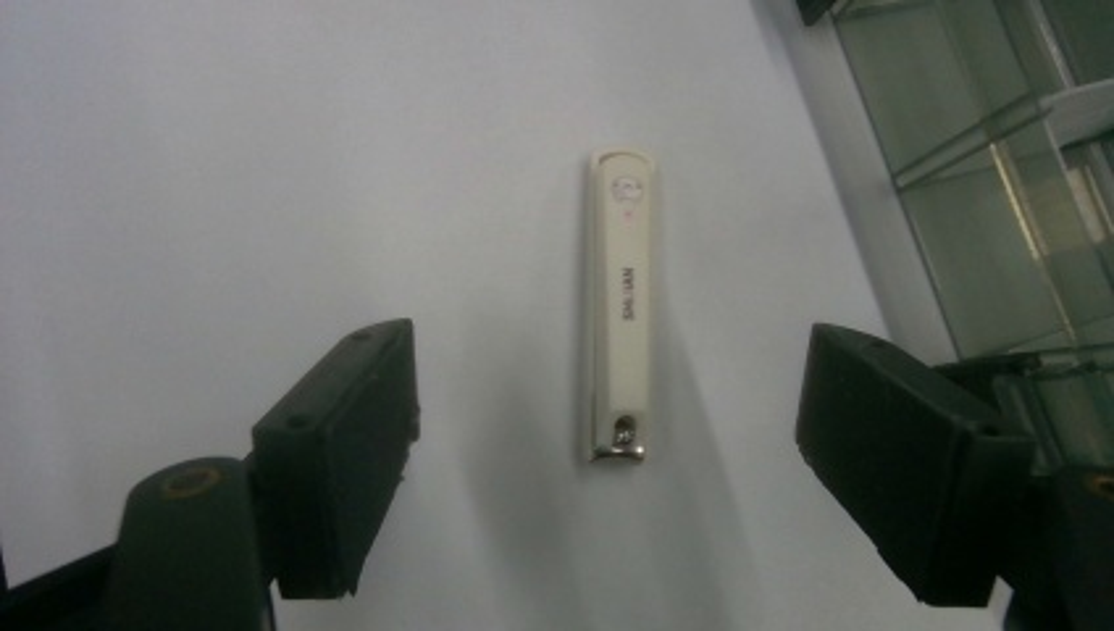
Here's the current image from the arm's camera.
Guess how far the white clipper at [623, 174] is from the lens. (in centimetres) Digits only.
13
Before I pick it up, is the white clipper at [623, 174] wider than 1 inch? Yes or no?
No
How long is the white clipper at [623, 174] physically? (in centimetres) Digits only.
7
